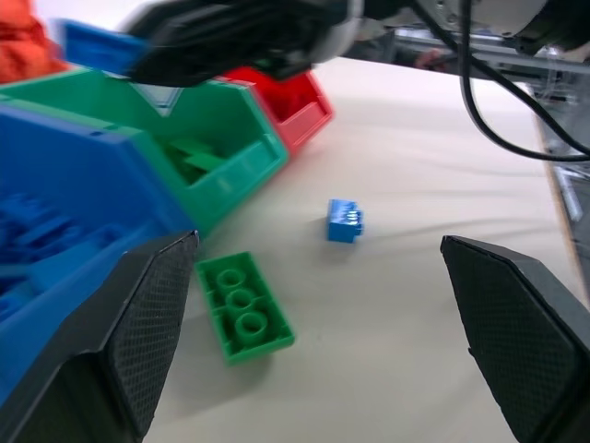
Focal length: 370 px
[request] please estimate depth for the spot at pixel (195, 238)
(Unit: centimetres) Tell me briefly.
[reply] I'd estimate 10 cm.
[request] please estimate depth for the spot at pixel (122, 272)
(Unit: centimetres) Tell me briefly.
[reply] I'd estimate 7 cm.
[request] please estimate depth for the spot at pixel (362, 249)
(Unit: centimetres) Tell me briefly.
[reply] I'd estimate 24 cm.
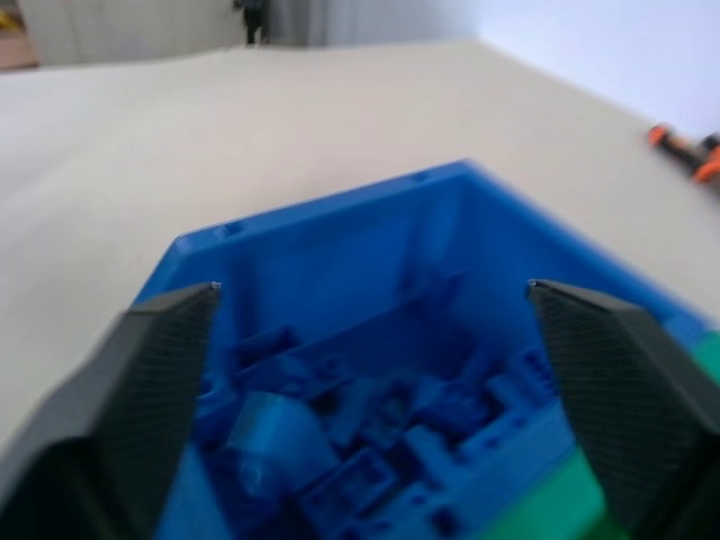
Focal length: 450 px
[request] please estimate depth for the spot at pixel (464, 522)
(Unit: centimetres) Tell me briefly.
[reply] I'd estimate 11 cm.
[request] please estimate depth for the spot at pixel (181, 342)
(Unit: centimetres) Tell me briefly.
[reply] I'd estimate 8 cm.
[request] please estimate depth for the spot at pixel (372, 425)
(Unit: centimetres) Tell me briefly.
[reply] I'd estimate 20 cm.
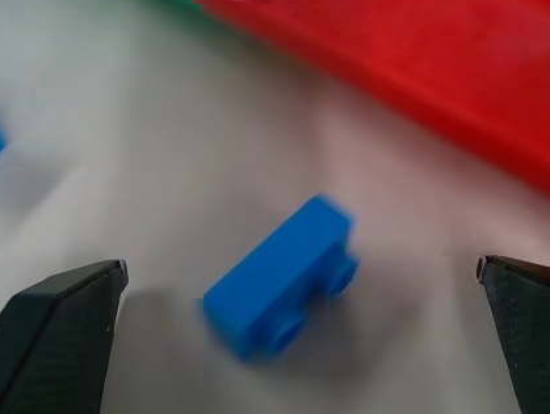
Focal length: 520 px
[request] please estimate depth for the spot at pixel (13, 161)
(Unit: centimetres) Tell me briefly.
[reply] I'd estimate 12 cm.
[request] please estimate depth for the smaller blue brick at (276, 277)
(Unit: centimetres) Tell me briefly.
[reply] I'd estimate 9 cm.
[request] please estimate depth for the spot at pixel (184, 339)
(Unit: centimetres) Tell me briefly.
[reply] I'd estimate 10 cm.
